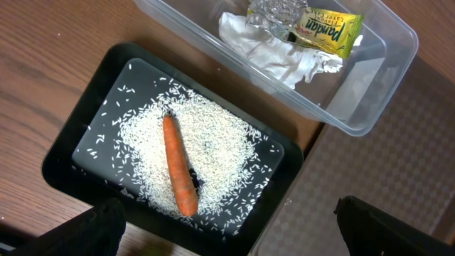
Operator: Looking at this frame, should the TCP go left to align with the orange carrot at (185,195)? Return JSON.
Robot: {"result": true}
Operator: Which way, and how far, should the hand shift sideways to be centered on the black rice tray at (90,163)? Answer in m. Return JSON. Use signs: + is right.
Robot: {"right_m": -0.178}
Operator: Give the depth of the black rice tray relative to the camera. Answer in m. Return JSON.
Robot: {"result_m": 0.296}
